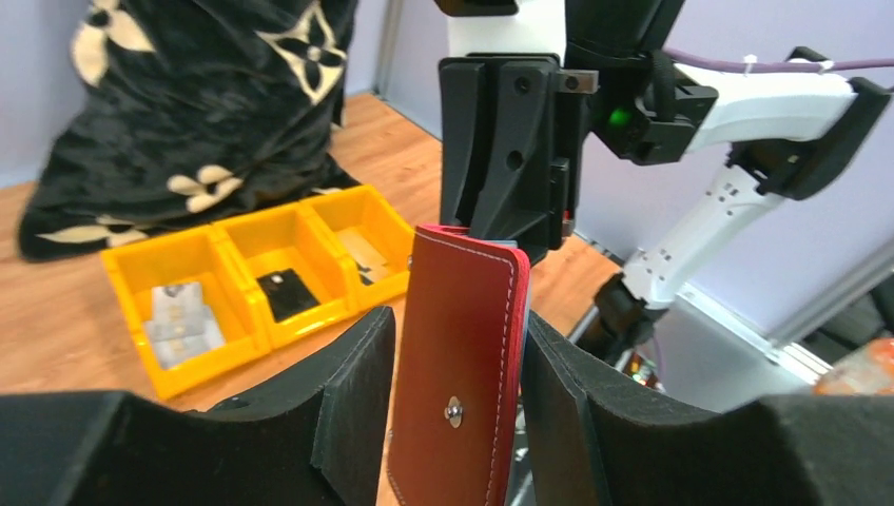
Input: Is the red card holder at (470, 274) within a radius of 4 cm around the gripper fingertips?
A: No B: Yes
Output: B
